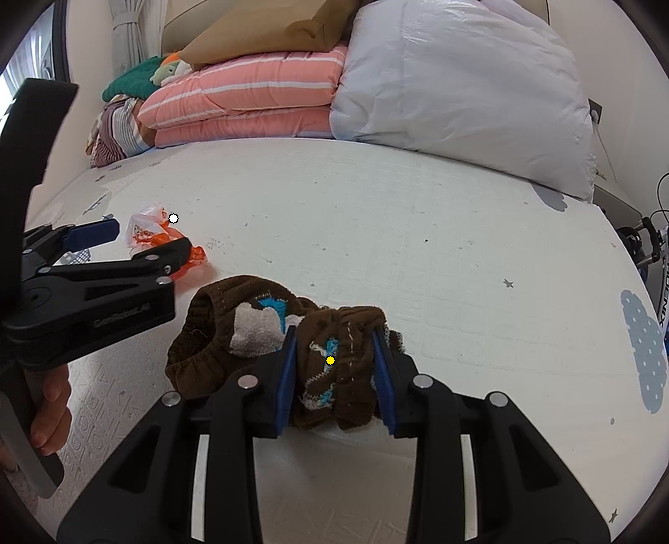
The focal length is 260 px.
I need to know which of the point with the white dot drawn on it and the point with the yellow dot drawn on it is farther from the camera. The point with the white dot drawn on it.
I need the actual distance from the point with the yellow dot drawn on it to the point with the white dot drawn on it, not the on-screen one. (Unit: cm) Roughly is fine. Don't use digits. Twenty-eight centimetres.
